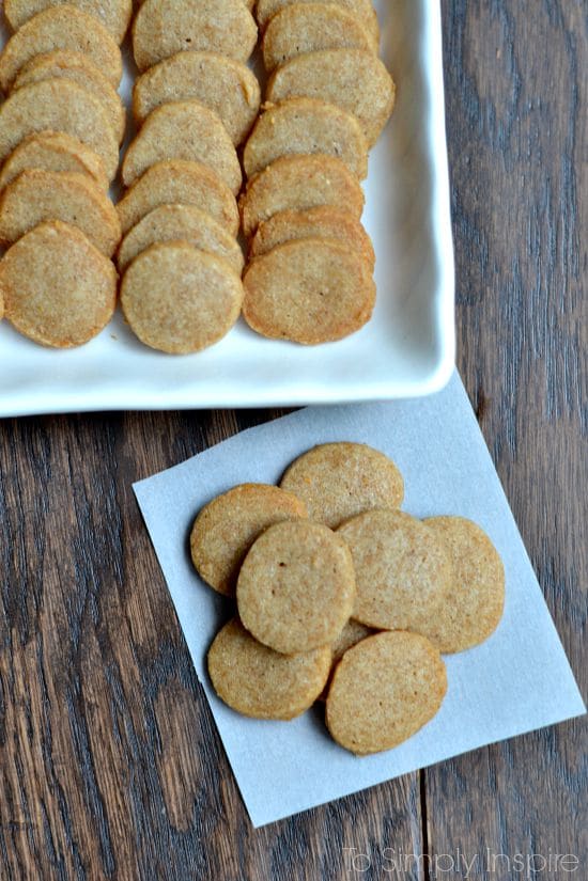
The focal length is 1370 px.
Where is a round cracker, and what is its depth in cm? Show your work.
Position in the image: (468, 586)
Endpoints: (468, 520), (468, 647)
Apparent span = 647 - 520 = 127 px
Actual span: about 4.3 cm
Distance from the camera = focal length * actual span / apparent span = 1370 * 4.3 / 127 = 46.4 cm
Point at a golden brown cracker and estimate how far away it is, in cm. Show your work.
Position in the image: (296, 586)
Endpoints: (284, 654), (308, 521)
Apparent span = sqrt((308 - 284)^2 + (654 - 521)^2) = 135 px
Actual span: about 4.4 cm
Distance from the camera = focal length * actual span / apparent span = 1370 * 4.4 / 135 = 44.7 cm
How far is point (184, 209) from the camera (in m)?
0.444
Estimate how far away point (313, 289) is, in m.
0.450
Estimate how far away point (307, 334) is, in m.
0.453
